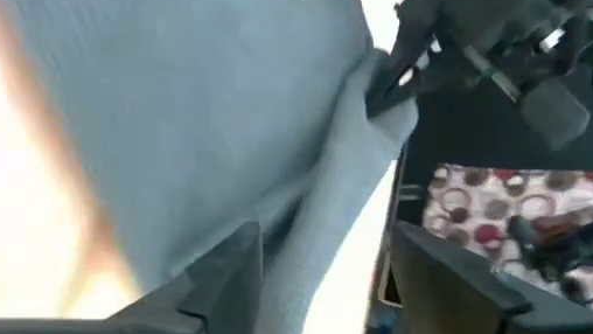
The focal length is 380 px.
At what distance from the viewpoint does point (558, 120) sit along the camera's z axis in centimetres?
21.1

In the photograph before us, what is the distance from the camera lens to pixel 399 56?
254 mm

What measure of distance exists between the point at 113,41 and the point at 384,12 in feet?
0.81

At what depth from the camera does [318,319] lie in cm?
25.1

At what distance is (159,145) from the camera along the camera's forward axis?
158 millimetres

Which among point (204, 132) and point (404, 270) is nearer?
point (404, 270)

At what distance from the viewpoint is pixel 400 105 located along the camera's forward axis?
27.9cm

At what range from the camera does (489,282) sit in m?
0.07

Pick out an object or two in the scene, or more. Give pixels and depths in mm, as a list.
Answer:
- towel [264,139]: 208 mm

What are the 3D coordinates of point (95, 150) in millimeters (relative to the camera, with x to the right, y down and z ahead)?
(-75, -6, 138)

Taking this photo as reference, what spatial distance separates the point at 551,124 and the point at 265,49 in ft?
0.54

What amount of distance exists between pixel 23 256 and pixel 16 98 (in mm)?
51

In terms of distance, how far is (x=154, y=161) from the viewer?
0.16m

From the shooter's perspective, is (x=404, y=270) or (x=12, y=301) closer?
(x=404, y=270)

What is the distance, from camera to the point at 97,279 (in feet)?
0.46

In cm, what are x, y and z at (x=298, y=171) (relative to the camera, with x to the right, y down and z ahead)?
(0.1, 0.3, 23.0)

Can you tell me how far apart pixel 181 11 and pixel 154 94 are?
4.1cm

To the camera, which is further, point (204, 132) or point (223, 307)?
point (204, 132)
